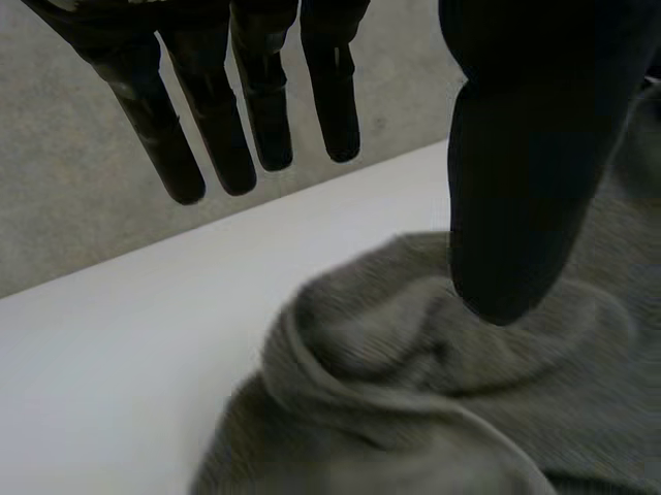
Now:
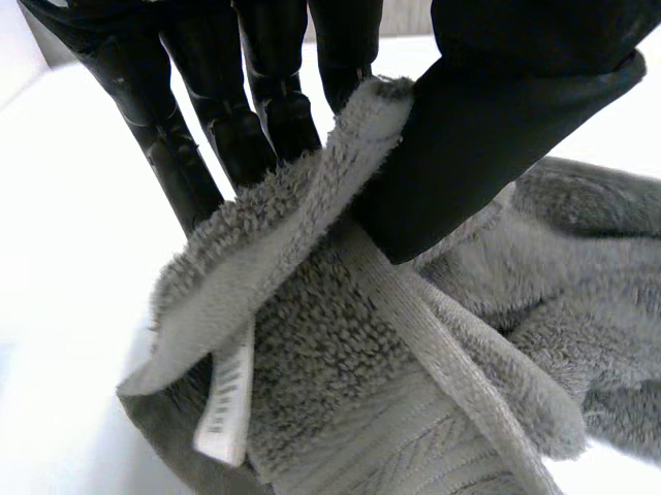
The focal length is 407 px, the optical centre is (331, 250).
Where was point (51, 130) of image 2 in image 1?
out of view
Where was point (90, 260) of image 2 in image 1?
out of view
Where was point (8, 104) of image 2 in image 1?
out of view
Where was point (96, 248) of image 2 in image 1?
out of view
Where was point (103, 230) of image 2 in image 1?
out of view
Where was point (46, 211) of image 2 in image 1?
out of view
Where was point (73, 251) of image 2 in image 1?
out of view
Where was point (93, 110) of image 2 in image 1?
out of view
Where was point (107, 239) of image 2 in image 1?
out of view
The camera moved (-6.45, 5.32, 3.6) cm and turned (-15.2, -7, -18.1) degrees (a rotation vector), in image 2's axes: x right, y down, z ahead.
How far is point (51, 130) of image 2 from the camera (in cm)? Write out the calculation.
In image 1: out of view, so can't triangulate
Estimated depth ≈ 43.6 cm
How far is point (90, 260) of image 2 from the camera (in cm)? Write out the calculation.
In image 1: out of view, so can't triangulate
Estimated depth ≈ 28.4 cm
